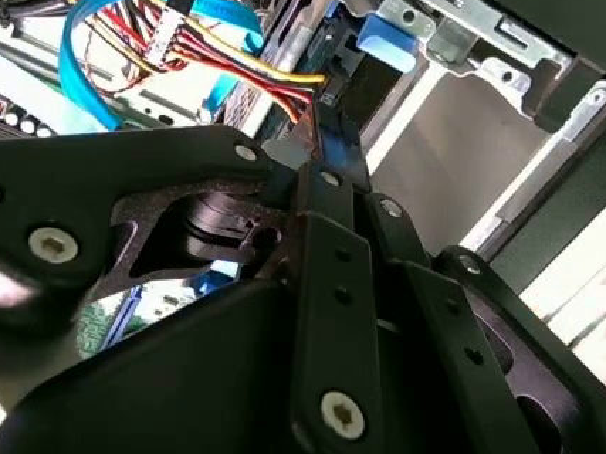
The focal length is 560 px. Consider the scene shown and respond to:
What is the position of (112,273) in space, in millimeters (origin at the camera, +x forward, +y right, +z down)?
(95, -32, 8)

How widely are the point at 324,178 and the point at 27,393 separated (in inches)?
2.95

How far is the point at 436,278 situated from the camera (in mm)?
103

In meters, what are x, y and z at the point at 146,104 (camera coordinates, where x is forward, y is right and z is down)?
(0.315, -0.090, -0.070)

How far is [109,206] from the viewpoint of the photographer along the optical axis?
81 mm

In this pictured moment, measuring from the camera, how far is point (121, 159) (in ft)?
0.297

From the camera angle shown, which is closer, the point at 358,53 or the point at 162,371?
the point at 162,371

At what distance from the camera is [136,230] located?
0.315 ft

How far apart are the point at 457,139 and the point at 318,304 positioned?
0.194 metres

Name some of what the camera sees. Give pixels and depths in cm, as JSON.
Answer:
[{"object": "blue rail", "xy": [382, 33], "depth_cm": 14.9}]

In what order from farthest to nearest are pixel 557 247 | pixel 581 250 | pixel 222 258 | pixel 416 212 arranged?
pixel 581 250
pixel 416 212
pixel 557 247
pixel 222 258

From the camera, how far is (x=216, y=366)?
0.241ft

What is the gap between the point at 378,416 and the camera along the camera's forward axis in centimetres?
6.9

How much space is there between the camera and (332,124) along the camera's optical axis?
0.150 m

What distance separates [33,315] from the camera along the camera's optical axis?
6.8 centimetres

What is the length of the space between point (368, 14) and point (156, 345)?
0.377 ft

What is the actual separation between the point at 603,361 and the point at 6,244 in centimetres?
43.0

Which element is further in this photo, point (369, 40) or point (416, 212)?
point (416, 212)
